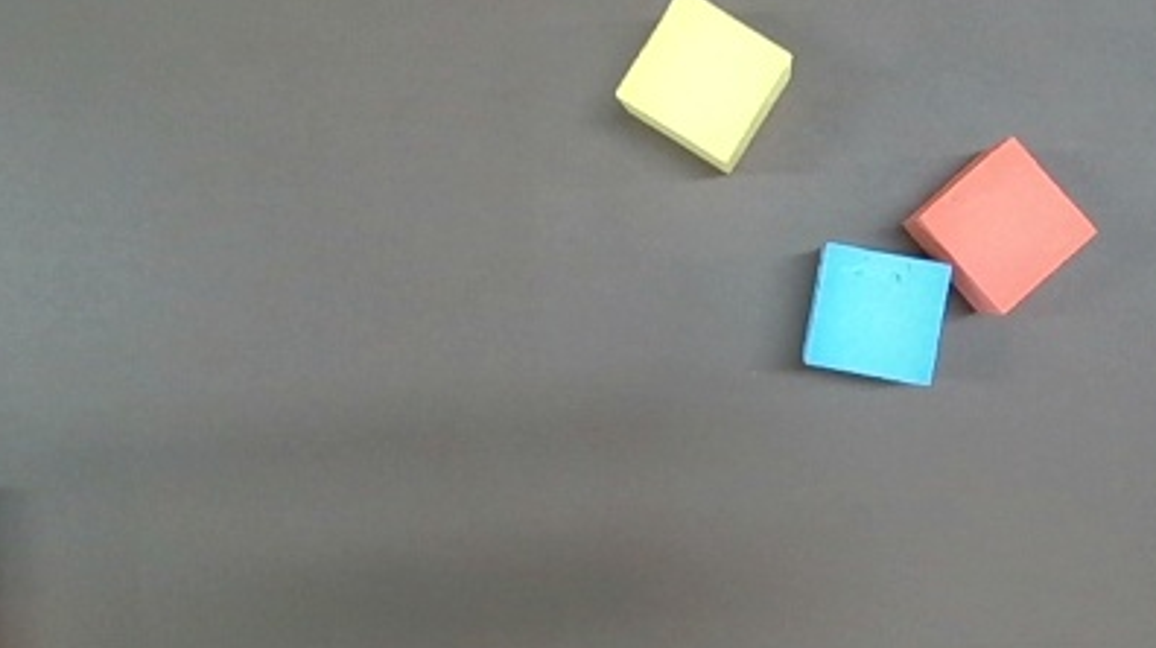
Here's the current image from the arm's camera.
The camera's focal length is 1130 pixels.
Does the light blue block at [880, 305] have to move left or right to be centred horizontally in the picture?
Left
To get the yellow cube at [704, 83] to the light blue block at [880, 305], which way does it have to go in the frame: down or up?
Down
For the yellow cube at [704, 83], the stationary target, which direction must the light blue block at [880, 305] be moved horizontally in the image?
Left
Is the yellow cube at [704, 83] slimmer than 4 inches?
Yes
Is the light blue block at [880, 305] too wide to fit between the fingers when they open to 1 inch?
Yes
